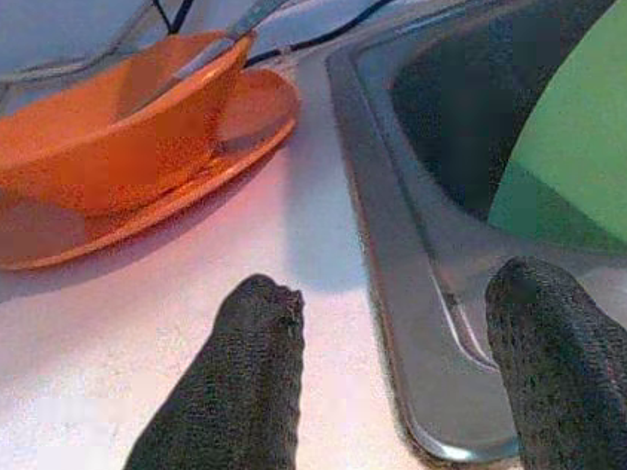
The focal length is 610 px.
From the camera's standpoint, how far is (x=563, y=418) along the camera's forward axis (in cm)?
6.9

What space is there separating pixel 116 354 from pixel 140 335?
1.1 centimetres

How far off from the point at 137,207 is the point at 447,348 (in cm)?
22.0

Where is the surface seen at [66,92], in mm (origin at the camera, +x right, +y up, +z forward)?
(-164, 94, 411)

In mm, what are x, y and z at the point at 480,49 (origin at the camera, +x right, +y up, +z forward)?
(123, 136, 439)

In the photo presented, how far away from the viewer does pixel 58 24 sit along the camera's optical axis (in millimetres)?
509

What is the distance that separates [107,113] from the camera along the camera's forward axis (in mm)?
409

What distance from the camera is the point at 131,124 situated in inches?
10.83

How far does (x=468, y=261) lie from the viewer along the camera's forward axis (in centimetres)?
19.4

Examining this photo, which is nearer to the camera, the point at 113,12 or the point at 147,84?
the point at 147,84

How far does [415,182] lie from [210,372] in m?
0.194

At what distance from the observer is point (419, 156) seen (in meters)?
0.277

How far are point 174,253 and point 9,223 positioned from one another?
14.8 cm

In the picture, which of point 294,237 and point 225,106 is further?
point 225,106

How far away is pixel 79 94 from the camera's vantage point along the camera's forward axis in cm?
41.2

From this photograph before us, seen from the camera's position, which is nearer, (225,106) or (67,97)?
(225,106)

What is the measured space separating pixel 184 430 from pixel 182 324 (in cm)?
17.3

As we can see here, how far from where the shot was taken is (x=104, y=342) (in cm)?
24.3

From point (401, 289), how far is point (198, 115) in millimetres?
166

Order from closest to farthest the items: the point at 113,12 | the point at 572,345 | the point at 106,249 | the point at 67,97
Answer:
the point at 572,345
the point at 106,249
the point at 67,97
the point at 113,12

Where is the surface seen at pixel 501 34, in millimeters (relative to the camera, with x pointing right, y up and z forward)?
(139, 147, 439)

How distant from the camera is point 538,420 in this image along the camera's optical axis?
7.8cm

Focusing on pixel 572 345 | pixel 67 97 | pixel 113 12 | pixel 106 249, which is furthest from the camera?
pixel 113 12
